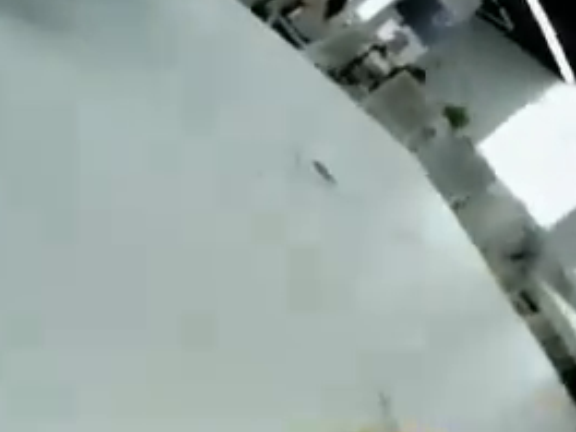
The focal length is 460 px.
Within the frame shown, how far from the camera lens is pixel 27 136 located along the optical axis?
234 mm

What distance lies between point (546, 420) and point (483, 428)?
27.0cm

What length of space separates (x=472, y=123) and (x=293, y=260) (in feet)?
18.787

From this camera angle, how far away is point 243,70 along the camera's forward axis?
0.620 meters

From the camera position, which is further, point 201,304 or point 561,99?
point 561,99

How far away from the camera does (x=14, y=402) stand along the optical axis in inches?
5.55

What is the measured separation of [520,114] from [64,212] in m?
5.814

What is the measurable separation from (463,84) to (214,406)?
6.317 meters

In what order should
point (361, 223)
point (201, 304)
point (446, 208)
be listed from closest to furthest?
point (201, 304) < point (361, 223) < point (446, 208)

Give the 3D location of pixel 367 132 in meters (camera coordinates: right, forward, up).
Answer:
(0.175, 1.011, 0.188)

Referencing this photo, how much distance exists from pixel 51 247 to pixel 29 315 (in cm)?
4.2

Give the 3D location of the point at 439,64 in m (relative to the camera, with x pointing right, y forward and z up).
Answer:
(2.116, 6.132, 2.199)

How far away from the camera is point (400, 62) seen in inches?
143.28

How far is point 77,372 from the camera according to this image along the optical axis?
0.566 feet

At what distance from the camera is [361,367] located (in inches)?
13.23

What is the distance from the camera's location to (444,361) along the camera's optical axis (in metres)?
0.458

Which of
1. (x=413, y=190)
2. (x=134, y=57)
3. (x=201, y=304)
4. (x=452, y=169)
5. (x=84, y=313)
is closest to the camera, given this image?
(x=84, y=313)

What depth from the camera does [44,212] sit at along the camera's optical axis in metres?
0.214

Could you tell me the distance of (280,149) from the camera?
53.1 centimetres

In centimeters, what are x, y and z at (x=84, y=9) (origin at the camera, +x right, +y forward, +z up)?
(-20.1, 37.5, 18.9)

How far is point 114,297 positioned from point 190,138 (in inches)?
7.70

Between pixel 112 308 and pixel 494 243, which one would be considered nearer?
pixel 112 308
